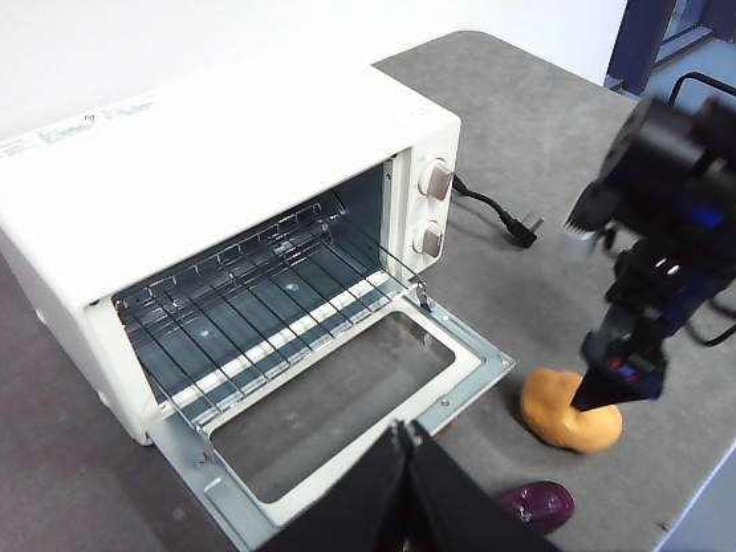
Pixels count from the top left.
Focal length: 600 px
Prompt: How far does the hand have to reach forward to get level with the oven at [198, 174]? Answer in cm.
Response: 36.9 cm.

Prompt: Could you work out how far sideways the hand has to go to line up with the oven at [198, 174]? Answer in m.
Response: Left: 0.160 m.

